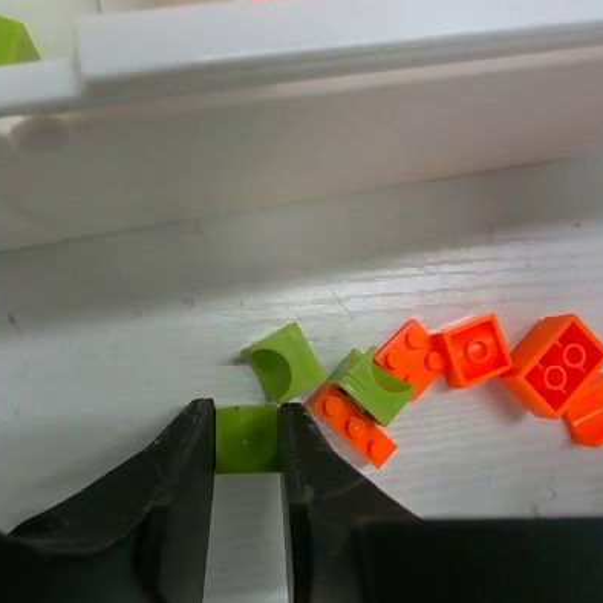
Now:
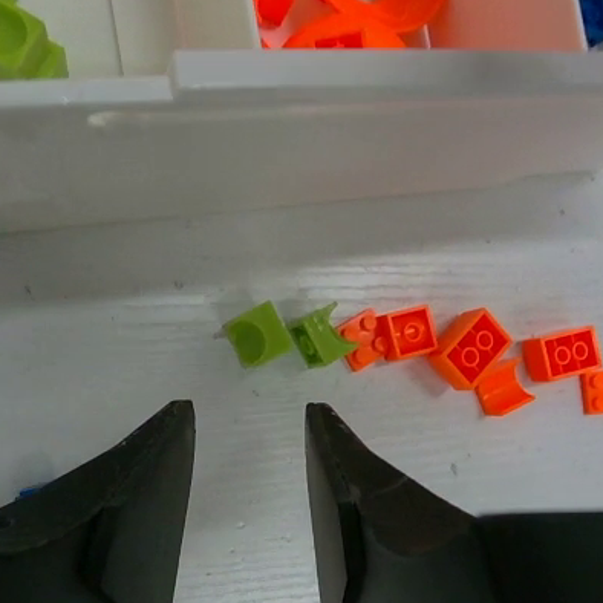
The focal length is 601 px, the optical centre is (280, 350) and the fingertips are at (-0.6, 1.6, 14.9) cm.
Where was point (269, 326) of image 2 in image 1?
[295, 352]
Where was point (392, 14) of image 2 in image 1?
out of view
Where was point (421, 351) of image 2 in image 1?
[491, 373]
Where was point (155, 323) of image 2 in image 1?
[162, 351]
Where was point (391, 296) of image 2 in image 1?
[452, 301]
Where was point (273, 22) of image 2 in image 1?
out of view
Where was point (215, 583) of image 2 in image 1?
out of view
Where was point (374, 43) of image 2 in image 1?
out of view
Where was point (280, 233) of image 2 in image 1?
[311, 232]
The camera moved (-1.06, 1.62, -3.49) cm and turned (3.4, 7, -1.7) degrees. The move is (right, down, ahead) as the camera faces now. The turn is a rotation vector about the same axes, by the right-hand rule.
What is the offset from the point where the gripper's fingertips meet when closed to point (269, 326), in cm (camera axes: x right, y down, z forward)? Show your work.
Same point in image 1: (295, 352)
Lens distortion: small
With the camera's turn undone = (295, 352) rotated by (-3.4, -7, 1.7) degrees = (221, 387)
Shift in y = 387 - 326 = 61 px
Pixels from centre = 387 - 350 = 37 px
Depth = (focal length * move down - pixels from centre * move ahead) / shift = (601 * 1.62 - 37 * (-3.49)) / 61 = (973.62 - (-129.13)) / 61 = 1102.75 / 61 = 18.1 cm
Right of the camera = (x - centre x) * depth / focal length = (269 - 280) * 18.1 / 601 = -0.3 cm
Down from the camera = (y - centre y) * depth / focal length = (326 - 350) * 18.1 / 601 = -0.7 cm
From the fingertips = (right, down, depth) - fingertips = (-0.3, -0.7, 18.1) - (-0.6, 1.6, 14.9) = (0.3, -2.3, 3.2) cm
Between the fingers? no
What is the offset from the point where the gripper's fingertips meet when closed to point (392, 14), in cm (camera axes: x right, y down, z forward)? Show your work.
Same point in image 1: out of view, so can't triangulate
Depth by eye ~ 18.9 cm
Right of the camera ~ 3.6 cm
Down from the camera ~ -10.7 cm
From the fingertips = (right, down, depth) - fingertips = (3.6, -10.7, 18.9) - (-0.6, 1.6, 14.9) = (4.2, -12.3, 4.0) cm
Between the fingers? no
